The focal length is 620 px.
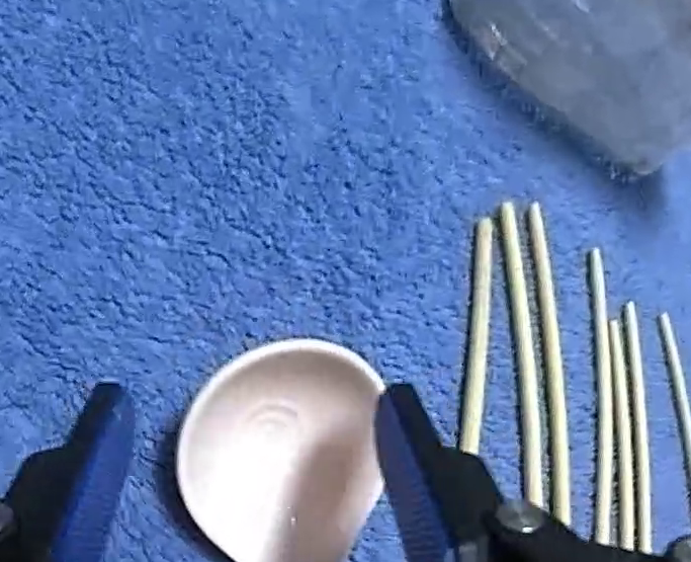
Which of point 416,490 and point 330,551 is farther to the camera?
point 330,551

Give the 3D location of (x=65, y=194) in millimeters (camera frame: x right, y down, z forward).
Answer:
(-68, -20, 139)

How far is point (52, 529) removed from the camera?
0.07m

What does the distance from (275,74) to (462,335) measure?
0.10 metres

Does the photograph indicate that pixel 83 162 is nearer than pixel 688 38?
Yes

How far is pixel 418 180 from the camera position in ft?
0.68

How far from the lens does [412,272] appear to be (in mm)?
190

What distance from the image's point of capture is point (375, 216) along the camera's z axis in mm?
190

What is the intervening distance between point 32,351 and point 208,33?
115 millimetres

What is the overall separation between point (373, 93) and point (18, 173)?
125mm

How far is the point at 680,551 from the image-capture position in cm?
7.6

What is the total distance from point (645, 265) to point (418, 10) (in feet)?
0.52

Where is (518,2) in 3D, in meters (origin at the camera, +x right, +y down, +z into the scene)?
(0.072, -0.109, 0.224)

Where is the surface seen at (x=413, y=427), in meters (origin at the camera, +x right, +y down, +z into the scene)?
(0.012, 0.026, 0.109)

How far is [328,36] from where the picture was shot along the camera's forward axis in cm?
21.1

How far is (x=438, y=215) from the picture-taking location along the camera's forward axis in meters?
0.21

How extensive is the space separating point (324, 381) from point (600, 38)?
0.18 m

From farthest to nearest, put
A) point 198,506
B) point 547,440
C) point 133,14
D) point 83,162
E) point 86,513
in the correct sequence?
point 547,440 > point 133,14 > point 83,162 > point 198,506 > point 86,513

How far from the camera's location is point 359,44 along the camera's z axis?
218 mm

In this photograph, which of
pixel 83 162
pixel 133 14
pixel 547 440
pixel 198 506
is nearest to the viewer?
pixel 198 506

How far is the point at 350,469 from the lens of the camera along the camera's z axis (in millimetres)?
139

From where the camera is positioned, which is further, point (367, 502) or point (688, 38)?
point (688, 38)

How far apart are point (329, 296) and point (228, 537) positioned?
7.1cm
